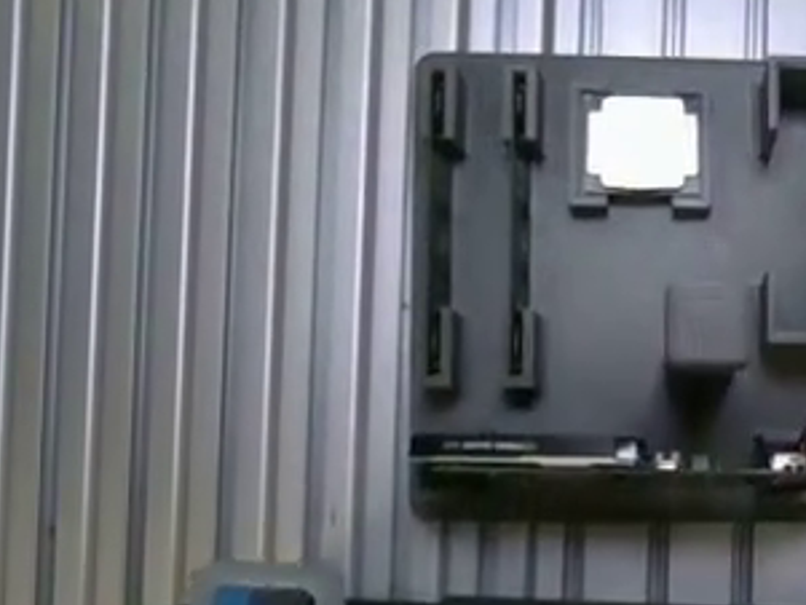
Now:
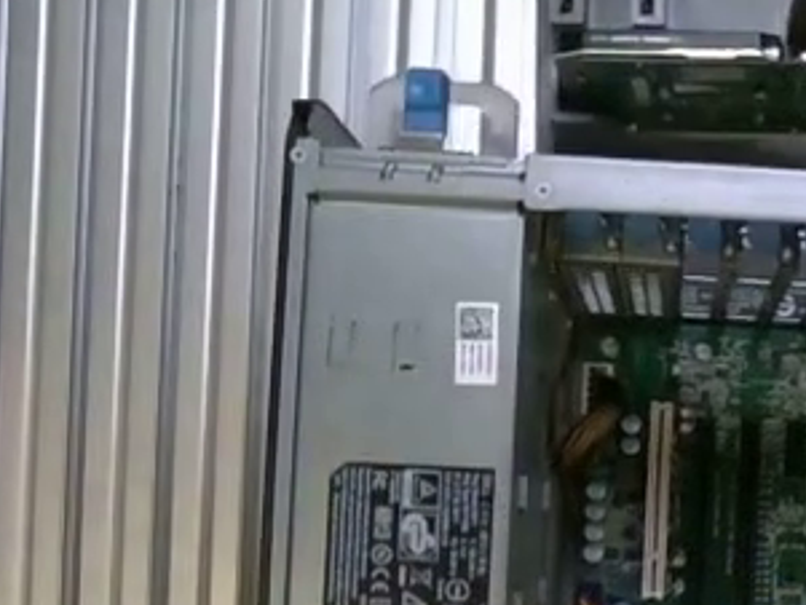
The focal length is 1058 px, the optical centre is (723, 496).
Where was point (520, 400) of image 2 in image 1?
out of view
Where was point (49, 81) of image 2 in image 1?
out of view
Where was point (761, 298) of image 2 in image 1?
out of view
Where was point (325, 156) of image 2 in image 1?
out of view
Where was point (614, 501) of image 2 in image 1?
out of view
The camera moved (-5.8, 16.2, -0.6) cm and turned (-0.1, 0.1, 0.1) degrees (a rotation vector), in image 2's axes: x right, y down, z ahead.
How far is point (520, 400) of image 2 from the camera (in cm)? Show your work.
Match in image 1: out of view, so can't triangulate
Depth by eye ≈ 33.2 cm
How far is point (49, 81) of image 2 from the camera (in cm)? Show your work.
Match in image 1: out of view, so can't triangulate
Depth by eye ≈ 47.5 cm
